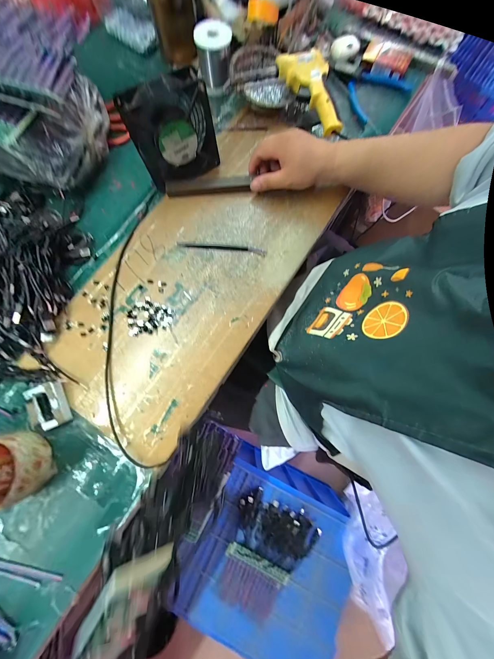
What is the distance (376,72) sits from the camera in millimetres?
471

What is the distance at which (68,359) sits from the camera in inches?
13.37

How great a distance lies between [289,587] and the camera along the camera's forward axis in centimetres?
64.5

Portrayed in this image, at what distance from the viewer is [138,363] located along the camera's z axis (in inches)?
13.33

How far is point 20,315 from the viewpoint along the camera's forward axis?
1.073 ft

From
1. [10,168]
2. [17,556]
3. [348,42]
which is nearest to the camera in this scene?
[17,556]

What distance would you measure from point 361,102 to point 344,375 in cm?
55.6

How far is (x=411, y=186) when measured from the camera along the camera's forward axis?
0.395 metres

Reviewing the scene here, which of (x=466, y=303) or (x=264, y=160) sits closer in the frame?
(x=466, y=303)

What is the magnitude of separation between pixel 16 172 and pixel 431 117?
0.839 m

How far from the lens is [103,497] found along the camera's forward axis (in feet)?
0.989

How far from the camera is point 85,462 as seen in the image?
0.311 m

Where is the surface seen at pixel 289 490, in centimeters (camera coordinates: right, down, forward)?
(12.6, 48.5, 70.4)

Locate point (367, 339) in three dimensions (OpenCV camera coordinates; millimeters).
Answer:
(125, 10, 244)

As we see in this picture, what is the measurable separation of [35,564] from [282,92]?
0.843 m

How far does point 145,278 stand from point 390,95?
1.973 ft

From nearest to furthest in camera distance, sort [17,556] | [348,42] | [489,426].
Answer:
[489,426]
[17,556]
[348,42]

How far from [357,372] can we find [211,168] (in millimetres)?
416

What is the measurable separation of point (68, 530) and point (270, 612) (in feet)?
2.199

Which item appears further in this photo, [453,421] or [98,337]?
[98,337]

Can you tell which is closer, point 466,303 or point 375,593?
point 466,303

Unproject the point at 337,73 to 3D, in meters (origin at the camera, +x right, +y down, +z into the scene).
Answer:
(0.173, -0.492, 0.455)

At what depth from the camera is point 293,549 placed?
64.6 cm
